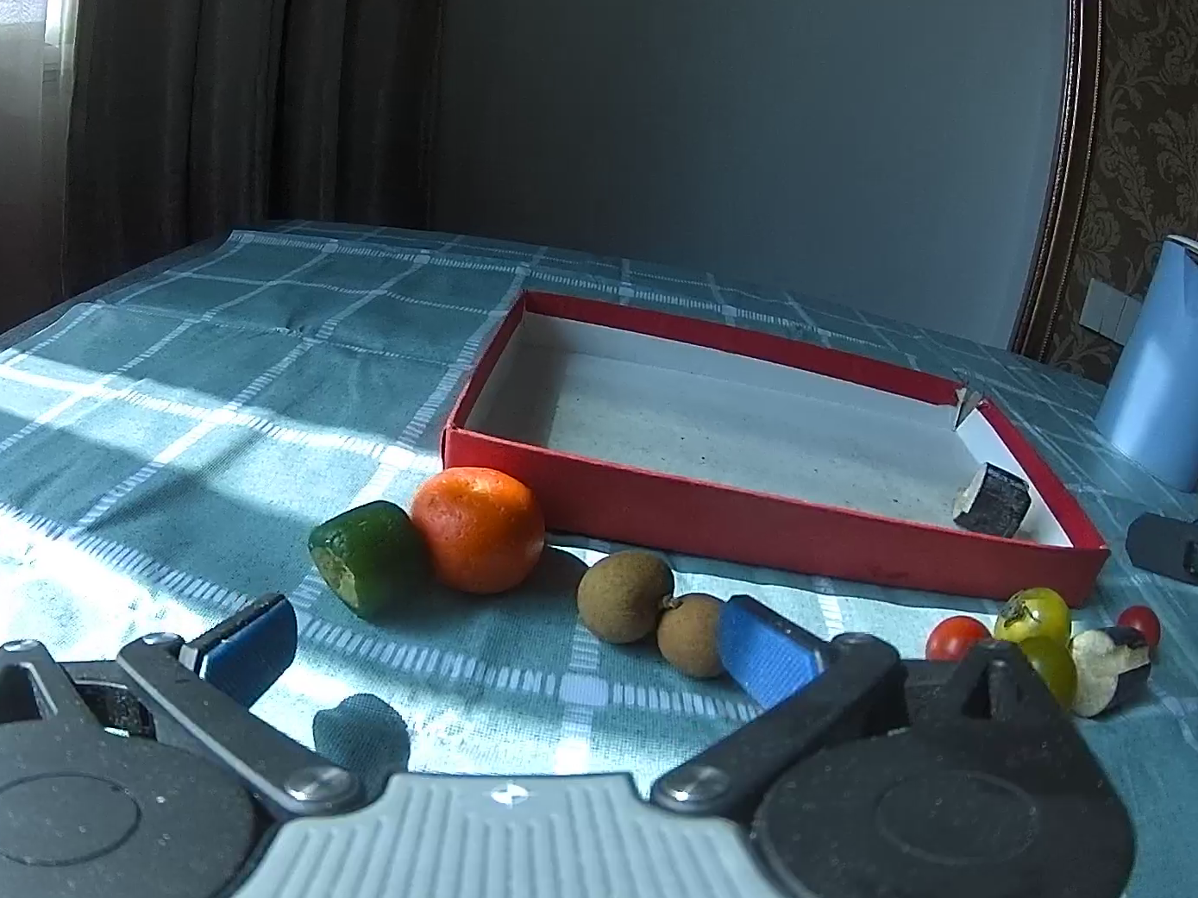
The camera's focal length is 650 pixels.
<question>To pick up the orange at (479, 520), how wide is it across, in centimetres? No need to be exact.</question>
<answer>about 4 cm</answer>
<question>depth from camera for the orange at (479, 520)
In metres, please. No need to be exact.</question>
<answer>about 0.19 m</answer>
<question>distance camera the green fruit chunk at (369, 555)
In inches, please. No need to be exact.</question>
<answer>about 7 in</answer>
